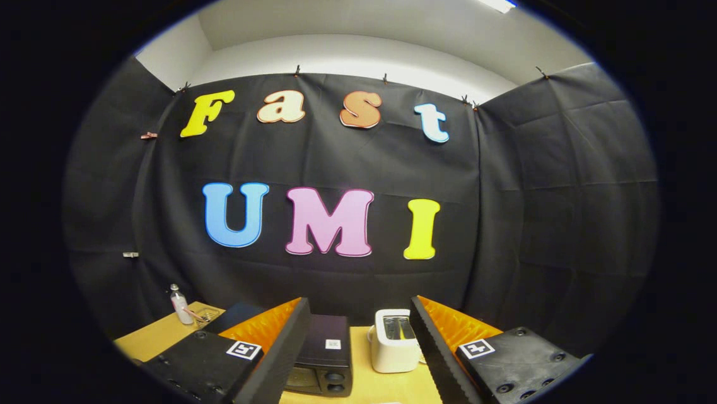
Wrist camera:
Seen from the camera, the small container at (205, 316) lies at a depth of 22.0 inches.
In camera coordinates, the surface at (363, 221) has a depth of 33.3 inches.
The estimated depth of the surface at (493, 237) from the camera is 32.7 inches.
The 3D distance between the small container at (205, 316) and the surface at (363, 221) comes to 34.0 inches.
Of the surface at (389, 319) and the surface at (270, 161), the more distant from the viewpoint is the surface at (270, 161).
